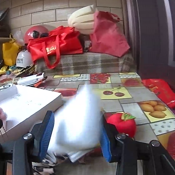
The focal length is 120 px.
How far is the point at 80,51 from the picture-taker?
82.9 cm

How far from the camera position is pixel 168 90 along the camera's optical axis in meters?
0.63

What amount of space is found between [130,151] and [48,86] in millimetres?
550

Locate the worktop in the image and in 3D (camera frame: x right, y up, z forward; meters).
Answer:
(131,96), at (0.168, -0.034, 0.428)

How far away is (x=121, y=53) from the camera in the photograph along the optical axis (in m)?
0.73

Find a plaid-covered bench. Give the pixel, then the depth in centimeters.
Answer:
(91, 63), 80.2 centimeters

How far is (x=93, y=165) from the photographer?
6.92 inches

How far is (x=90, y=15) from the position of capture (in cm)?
75.2

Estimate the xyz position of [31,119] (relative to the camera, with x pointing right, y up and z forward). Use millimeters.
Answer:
(-131, -77, 252)

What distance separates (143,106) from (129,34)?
27.43 inches

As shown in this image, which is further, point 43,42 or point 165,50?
point 43,42

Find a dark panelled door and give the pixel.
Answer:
(172, 16)

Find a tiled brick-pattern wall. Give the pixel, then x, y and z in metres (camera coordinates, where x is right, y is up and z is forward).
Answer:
(72,0), at (-0.128, 0.856, 0.944)

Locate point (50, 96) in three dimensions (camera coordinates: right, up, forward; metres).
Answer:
(-0.127, -0.030, 0.397)

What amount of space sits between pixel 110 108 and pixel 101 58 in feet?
1.62

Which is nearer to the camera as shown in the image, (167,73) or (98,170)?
(98,170)

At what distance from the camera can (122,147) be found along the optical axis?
0.07m

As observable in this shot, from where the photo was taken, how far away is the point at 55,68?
0.82m

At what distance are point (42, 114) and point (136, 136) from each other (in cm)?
23.9

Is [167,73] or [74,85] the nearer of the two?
[74,85]

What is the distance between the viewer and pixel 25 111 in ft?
1.10
